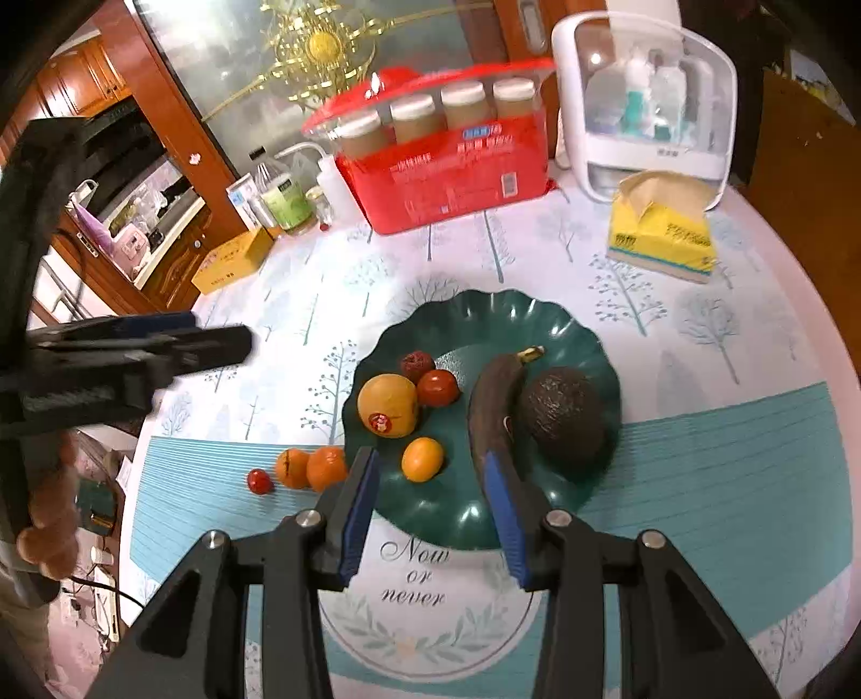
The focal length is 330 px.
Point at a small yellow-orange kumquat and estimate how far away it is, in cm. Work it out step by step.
Position in the image: (423, 458)
Edge pixels: (407, 445), (436, 474)
Apparent size = √((436 − 407)² + (474 − 445)²) = 41 px
Physical size ≈ 3.3 cm
Depth = focal length × physical size / apparent size = 330 × 3.3 / 41 = 26.6 cm
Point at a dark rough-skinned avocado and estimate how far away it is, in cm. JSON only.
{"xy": [565, 422], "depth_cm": 21.4}
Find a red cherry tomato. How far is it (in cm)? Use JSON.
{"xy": [259, 480], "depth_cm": 28.9}
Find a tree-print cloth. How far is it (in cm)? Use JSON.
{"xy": [700, 344], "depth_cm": 25.4}
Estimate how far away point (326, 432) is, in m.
0.323
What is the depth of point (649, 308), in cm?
29.3
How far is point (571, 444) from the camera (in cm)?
21.4
